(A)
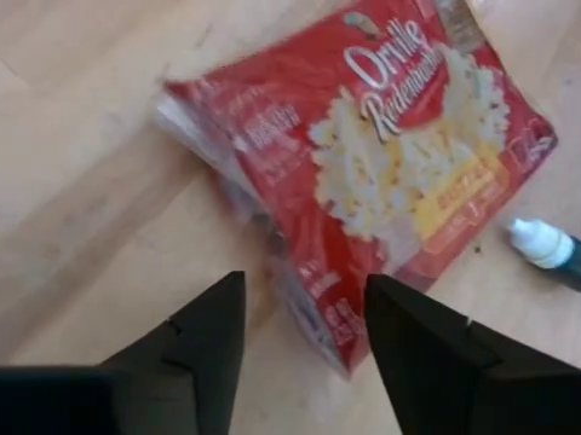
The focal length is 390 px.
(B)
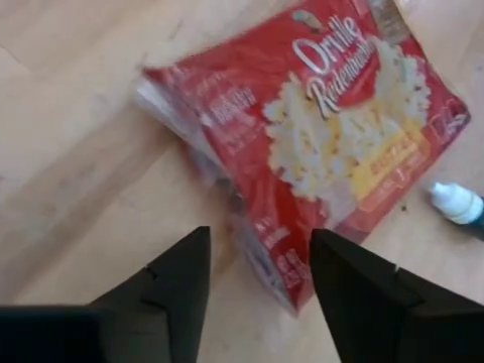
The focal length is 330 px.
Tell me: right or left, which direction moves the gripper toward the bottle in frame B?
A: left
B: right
B
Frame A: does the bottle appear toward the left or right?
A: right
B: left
A
